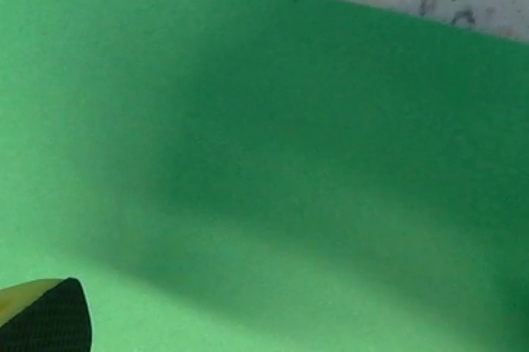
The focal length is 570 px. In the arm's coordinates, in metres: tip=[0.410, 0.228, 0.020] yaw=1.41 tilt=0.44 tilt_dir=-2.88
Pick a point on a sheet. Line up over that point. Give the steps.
Sheet: pixel (271, 177)
Where the gripper would land: (348, 285)
Offset right in the picture ≈ -0.014 m
Offset up in the picture ≈ 0.020 m
Picture right, in the arm's axes = (cos(yaw), sin(yaw)) = (cos(1.41), sin(1.41)) = (0.160, 0.987)
Picture up, in the arm's axes = (-sin(yaw), cos(yaw)) = (-0.987, 0.160)
Move = offset right × picture right + offset up × picture up = -0.014 × (0.160, 0.987) + 0.020 × (-0.987, 0.160) = (-0.022, -0.011) m
Target = tip + move = (0.410, 0.228) + (-0.022, -0.011) = (0.388, 0.217) m
Length of the move = √((-0.022)² + (-0.011)²) = 0.025 m
Lined up before moving (within 0.02 m)? 0.025 ≥ 0.02, so no
